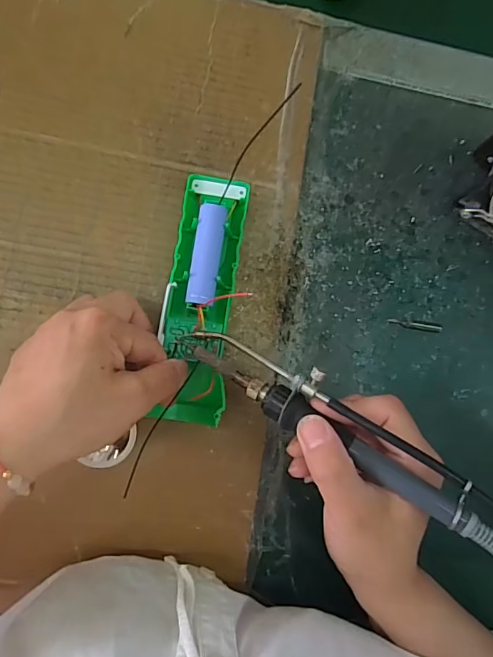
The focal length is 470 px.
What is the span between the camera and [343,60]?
339 millimetres

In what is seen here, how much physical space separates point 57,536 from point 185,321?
0.157 meters

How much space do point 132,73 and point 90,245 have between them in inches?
4.74

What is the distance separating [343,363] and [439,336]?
75mm

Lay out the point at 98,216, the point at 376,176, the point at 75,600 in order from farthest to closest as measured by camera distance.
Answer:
the point at 376,176 → the point at 98,216 → the point at 75,600

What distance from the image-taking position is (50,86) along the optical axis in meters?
0.311

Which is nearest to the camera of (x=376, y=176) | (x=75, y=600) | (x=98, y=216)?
(x=75, y=600)

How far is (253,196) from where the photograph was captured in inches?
12.87

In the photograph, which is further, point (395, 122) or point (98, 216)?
point (395, 122)

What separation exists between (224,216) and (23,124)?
146mm

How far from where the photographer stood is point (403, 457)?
0.804ft

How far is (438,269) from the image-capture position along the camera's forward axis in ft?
1.136

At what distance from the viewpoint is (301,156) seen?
33.1 cm

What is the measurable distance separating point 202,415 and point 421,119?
0.265m

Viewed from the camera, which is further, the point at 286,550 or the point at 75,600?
the point at 286,550

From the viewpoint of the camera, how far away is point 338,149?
0.340 m

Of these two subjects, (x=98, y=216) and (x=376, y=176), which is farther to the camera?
(x=376, y=176)

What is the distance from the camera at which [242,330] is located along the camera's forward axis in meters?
0.324

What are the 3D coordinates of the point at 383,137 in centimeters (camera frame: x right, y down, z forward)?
(10.0, -14.0, 34.4)

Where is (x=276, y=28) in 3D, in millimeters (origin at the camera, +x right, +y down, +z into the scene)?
(21, -208, 328)

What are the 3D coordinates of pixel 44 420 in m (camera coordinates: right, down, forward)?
(-0.090, 0.041, 0.210)

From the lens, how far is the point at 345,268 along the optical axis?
0.341 metres

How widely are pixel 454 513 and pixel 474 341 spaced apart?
0.159m
